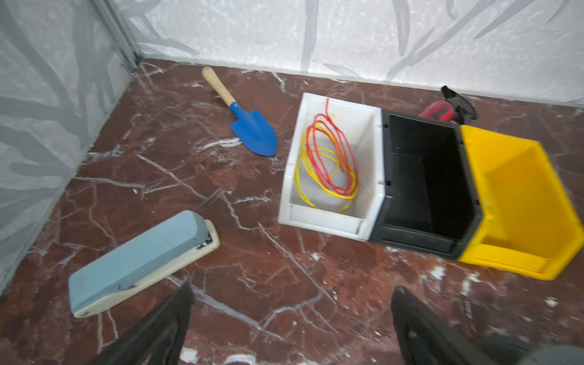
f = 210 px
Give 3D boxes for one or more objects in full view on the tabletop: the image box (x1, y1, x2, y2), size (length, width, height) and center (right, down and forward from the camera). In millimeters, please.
- light blue stapler: [68, 210, 220, 318], [146, 38, 66], [-162, 84, 236] mm
- black plastic bin: [370, 110, 482, 259], [175, 117, 80], [176, 3, 303] mm

